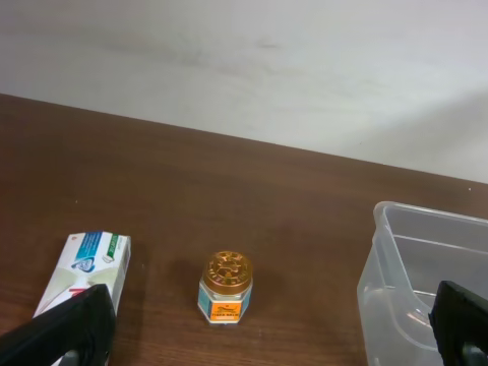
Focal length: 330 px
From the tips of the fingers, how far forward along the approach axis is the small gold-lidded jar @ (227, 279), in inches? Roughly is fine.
5 inches.
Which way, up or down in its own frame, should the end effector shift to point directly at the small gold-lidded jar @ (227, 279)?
Down.
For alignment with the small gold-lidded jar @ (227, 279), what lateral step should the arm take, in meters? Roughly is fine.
Left 0.04 meters.
